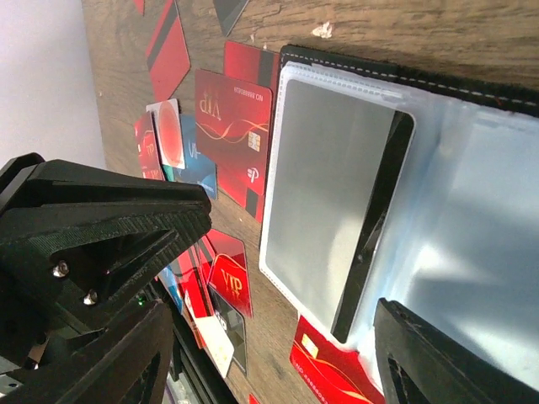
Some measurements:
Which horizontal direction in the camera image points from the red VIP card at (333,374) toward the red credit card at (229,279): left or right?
left

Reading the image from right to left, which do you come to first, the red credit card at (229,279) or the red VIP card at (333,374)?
the red VIP card

